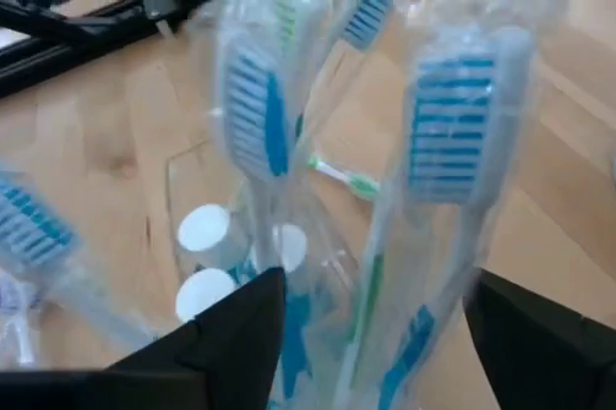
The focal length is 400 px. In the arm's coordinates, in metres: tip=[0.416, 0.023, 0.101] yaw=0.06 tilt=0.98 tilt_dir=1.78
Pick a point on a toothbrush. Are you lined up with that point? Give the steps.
Toothbrush: at (364, 187)
Going straight down, the gripper lands at: (409, 381)
Error right in the picture ≈ -0.020 m
Error up in the picture ≈ 0.126 m
Picture right, in the arm's axes = (cos(yaw), sin(yaw)) = (cos(0.06), sin(0.06)) = (0.998, 0.060)
Picture up, in the arm's axes = (-sin(yaw), cos(yaw)) = (-0.060, 0.998)
Move = error right × picture right + error up × picture up = -0.020 × (0.998, 0.060) + 0.126 × (-0.060, 0.998) = (-0.028, 0.125) m
Goal = tip + move = (0.416, 0.023) + (-0.028, 0.125) = (0.388, 0.148) m
Length of the move = √((-0.028)² + 0.125²) = 0.128 m
Lined up (within 0.02 m)? 0.128 ≥ 0.02, so no
